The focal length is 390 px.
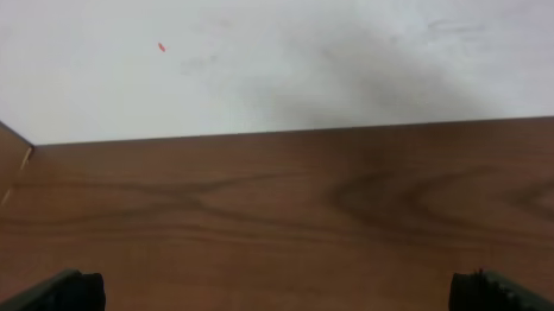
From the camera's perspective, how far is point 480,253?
1.252 ft

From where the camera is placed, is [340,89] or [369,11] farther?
[340,89]

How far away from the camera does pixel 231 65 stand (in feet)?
1.43

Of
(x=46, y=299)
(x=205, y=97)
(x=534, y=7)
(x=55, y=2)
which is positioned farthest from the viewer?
(x=205, y=97)

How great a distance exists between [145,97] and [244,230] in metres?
0.22

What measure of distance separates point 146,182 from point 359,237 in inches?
12.05

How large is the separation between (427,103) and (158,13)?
12.24 inches

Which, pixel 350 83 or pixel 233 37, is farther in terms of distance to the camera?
pixel 350 83

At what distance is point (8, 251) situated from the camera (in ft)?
1.81

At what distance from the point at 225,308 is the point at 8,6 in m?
0.39

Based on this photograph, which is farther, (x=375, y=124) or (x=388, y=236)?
(x=375, y=124)

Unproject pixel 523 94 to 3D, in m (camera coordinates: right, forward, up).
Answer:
(0.267, 0.414, 0.066)

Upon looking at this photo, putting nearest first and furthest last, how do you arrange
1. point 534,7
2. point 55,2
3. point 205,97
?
point 534,7, point 55,2, point 205,97

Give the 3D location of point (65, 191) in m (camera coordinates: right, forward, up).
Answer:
(-0.318, 0.581, -0.055)

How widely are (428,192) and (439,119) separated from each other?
0.10m

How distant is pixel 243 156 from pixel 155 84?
0.476 ft

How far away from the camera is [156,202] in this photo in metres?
0.53

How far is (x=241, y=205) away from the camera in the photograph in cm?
48.5

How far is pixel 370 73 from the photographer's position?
16.41 inches

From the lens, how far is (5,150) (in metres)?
0.61

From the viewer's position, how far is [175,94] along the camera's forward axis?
0.49 metres

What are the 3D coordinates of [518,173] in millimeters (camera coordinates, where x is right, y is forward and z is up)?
(261, 413, -20)

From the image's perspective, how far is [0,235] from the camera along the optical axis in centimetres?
57.0
